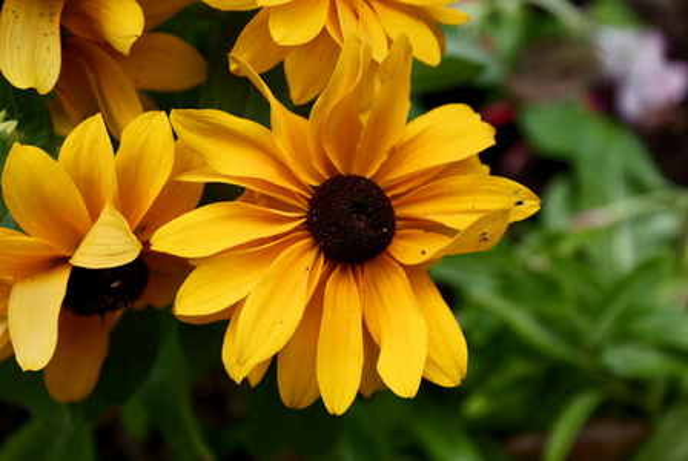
Question: i wonder if the yellow ray petal @ (x=340, y=341) is wider than 0.02 meters
(yes/no)
Answer: no

Question: The yellow ray petal @ (x=340, y=341) — how long is it? Roughly is fine.
Answer: roughly 0.03 meters

Question: For a two-finger grasp, how wide is the overlapping flower head @ (x=338, y=232)? Roughly is fine.
Answer: roughly 0.09 meters

Question: Measure the width of the yellow petal @ (x=221, y=228) from the image. Roughly is fine.
Answer: roughly 0.01 meters

Question: Tell me how wide the flower disc floret @ (x=350, y=218) is. Roughly is fine.
Answer: roughly 0.02 meters

Question: Measure the yellow petal @ (x=221, y=228) for me, longest side. Roughly is fine.
Answer: roughly 0.03 meters

